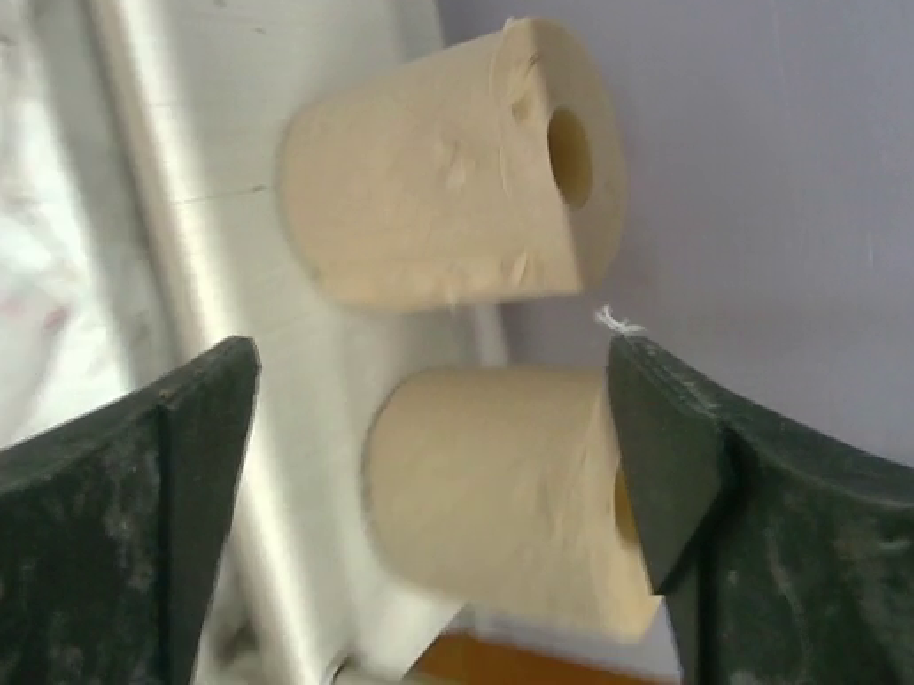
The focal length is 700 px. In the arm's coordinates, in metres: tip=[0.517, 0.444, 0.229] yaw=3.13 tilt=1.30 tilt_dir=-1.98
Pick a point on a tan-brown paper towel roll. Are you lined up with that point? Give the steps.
Tan-brown paper towel roll: pixel (457, 179)
Going straight down, the gripper lands at: (106, 373)
Offset right in the image ≈ 0.076 m
Offset up in the image ≈ 0.069 m
Image right, in the arm's axes = (cos(yaw), sin(yaw)) = (cos(3.13), sin(3.13)) = (-1.000, 0.012)
Image up, in the arm's axes = (-sin(yaw), cos(yaw)) = (-0.012, -1.000)
Move = offset right · image right + offset up · image up = 0.076 · (-1.000, 0.012) + 0.069 · (-0.012, -1.000) = (-0.077, -0.068) m
Goal = tip + move = (0.517, 0.444) + (-0.077, -0.068) = (0.440, 0.376) m
Length of the move = √((-0.077)² + (-0.068)²) = 0.103 m
Lined up (within 0.02 m)? 0.103 ≥ 0.02, so no
